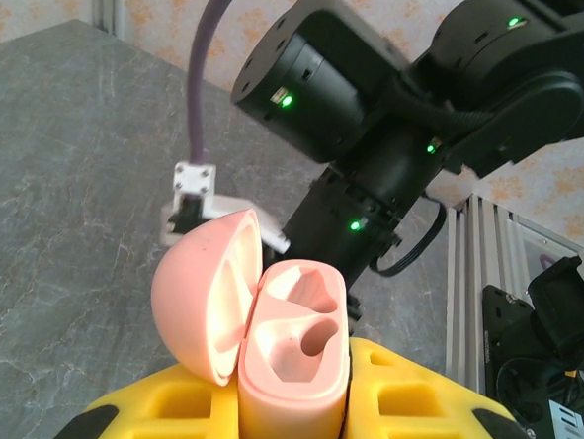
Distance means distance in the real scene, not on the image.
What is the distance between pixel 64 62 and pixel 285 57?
536 millimetres

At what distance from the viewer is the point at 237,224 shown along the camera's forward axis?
0.276ft

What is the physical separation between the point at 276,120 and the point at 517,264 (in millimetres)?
537

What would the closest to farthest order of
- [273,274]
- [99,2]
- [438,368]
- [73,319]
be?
[273,274] < [73,319] < [438,368] < [99,2]

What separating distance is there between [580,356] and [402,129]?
305mm

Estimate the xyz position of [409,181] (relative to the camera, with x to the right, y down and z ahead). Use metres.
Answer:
(0.065, -0.021, 0.216)

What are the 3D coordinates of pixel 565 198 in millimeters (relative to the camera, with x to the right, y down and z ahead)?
(450, -35, 638)

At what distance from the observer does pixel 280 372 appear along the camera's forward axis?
0.074m

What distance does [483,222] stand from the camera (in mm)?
634

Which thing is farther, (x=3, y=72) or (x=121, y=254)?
(x=3, y=72)

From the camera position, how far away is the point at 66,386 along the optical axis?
29.1 centimetres

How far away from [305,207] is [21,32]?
0.598 m

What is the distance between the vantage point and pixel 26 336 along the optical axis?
30.4 cm

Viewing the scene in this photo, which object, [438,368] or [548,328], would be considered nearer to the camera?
[548,328]

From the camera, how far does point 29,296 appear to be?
0.325 m

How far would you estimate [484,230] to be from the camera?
61.9cm

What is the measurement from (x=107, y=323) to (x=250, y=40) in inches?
20.19

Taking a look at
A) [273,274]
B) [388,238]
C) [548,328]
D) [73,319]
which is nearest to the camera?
[273,274]

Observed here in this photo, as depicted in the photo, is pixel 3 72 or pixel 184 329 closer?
pixel 184 329

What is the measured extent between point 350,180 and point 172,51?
0.621 metres

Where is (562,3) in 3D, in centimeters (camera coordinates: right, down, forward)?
(12.7, -10.1, 18.3)

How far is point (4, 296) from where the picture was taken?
1.046 feet

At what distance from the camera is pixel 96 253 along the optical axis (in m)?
0.373
